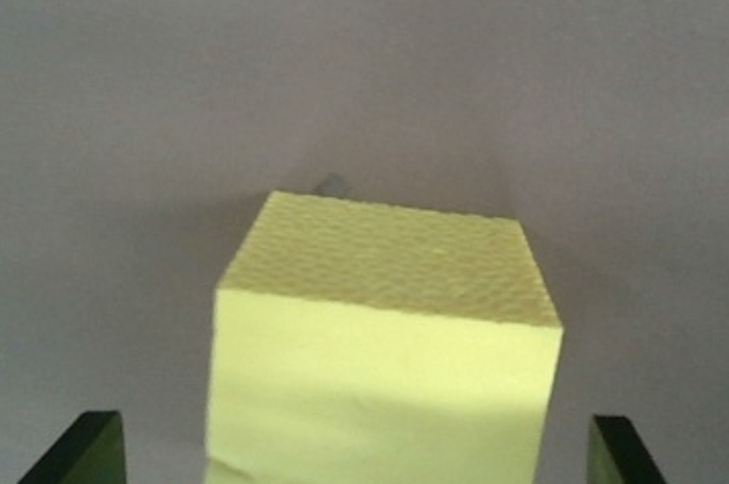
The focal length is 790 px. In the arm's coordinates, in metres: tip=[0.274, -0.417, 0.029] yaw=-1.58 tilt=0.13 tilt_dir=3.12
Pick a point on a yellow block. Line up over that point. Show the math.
Yellow block: pixel (387, 336)
Going straight down, the gripper lands at: (356, 459)
Offset right in the picture: about 0.009 m
Offset up in the picture: about 0.041 m
Picture right, in the arm's axes = (cos(yaw), sin(yaw)) = (cos(-1.58), sin(-1.58)) = (-0.009, -1.000)
Picture up, in the arm's axes = (-sin(yaw), cos(yaw)) = (1.000, -0.009)
Move = offset right * picture right + offset up * picture up = 0.009 * (-0.009, -1.000) + 0.041 * (1.000, -0.009) = (0.041, -0.009) m
New position = tip + move = (0.274, -0.417) + (0.041, -0.009) = (0.315, -0.426) m
Distance to move = sqrt(0.041^2 + (-0.009)^2) = 0.042 m
Lined up before moving (within 0.02 m)? 0.042 >= 0.02, so no
